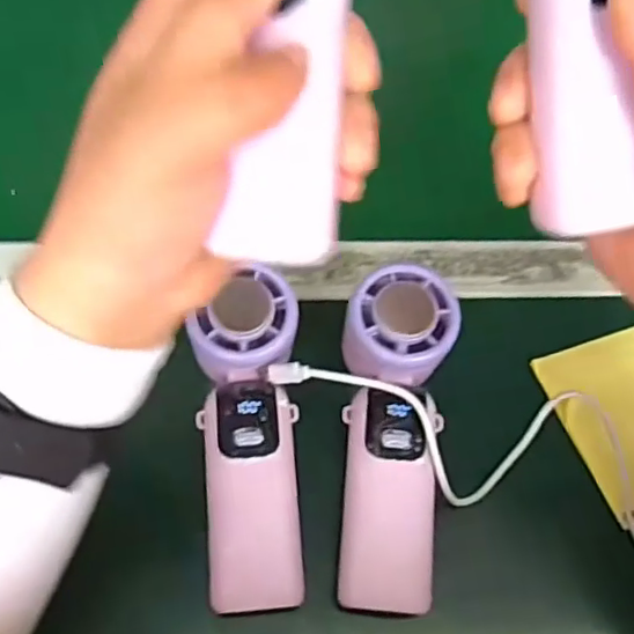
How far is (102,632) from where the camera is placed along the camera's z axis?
33.5cm

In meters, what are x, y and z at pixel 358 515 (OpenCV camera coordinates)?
(0.020, 0.095, 0.329)

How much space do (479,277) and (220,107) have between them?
0.29 meters

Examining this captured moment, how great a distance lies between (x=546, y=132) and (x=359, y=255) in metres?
0.22

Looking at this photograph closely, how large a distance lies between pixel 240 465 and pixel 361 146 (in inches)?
7.01

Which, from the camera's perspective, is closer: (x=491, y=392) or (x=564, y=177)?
(x=564, y=177)

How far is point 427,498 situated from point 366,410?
5.1 centimetres

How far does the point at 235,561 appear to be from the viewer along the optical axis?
31.7cm

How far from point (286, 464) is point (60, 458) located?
12.8 centimetres

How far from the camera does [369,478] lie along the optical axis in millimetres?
331

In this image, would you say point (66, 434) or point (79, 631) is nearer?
point (66, 434)

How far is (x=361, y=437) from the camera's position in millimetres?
336

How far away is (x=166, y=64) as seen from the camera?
0.558ft

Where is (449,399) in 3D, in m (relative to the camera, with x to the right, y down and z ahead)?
(0.092, 0.058, 0.480)

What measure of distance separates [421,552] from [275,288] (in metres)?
0.15

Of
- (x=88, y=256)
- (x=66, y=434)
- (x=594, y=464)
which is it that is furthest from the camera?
(x=594, y=464)

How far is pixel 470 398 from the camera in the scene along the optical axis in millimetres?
479

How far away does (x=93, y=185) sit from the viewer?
0.643ft

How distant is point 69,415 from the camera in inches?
9.16

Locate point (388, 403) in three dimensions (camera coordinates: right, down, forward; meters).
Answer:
(0.035, 0.043, 0.342)

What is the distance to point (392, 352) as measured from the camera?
344 mm

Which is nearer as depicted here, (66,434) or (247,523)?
(66,434)

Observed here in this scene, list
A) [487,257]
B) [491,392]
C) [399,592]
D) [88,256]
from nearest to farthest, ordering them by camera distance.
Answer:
[88,256], [399,592], [487,257], [491,392]
